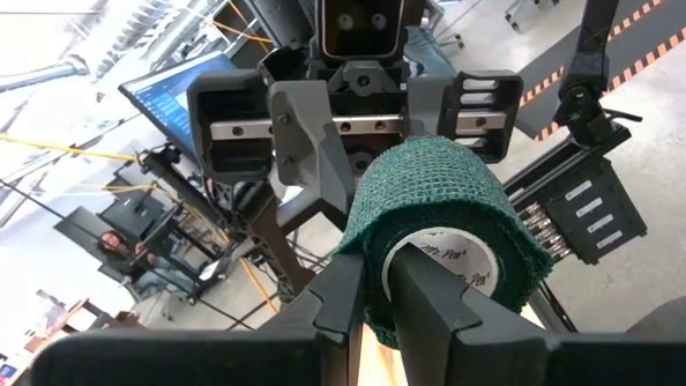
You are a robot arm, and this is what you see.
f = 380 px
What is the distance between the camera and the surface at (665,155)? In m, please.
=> 1.5 meters
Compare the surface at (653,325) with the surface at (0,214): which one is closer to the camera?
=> The surface at (653,325)
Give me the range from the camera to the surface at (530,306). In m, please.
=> 0.5 meters
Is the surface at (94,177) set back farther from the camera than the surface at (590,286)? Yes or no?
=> Yes
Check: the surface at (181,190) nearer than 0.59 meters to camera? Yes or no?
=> No
